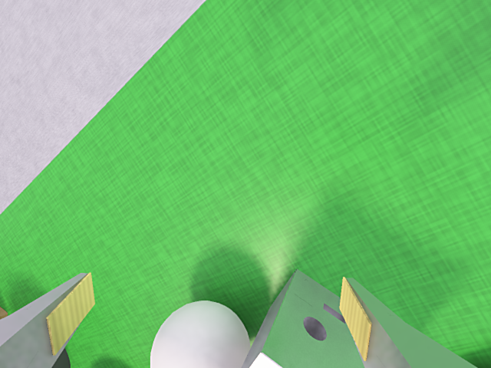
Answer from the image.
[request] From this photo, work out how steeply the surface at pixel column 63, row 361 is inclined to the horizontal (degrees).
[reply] Approx. 89 deg.
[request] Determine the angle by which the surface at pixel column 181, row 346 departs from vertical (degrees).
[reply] Approx. 40 deg.
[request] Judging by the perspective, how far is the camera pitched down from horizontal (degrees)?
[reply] Approx. 64 deg.
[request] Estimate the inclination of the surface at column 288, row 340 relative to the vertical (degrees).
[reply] Approx. 0 deg.
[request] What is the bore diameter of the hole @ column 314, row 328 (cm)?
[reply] Approx. 1.5 centimeters.
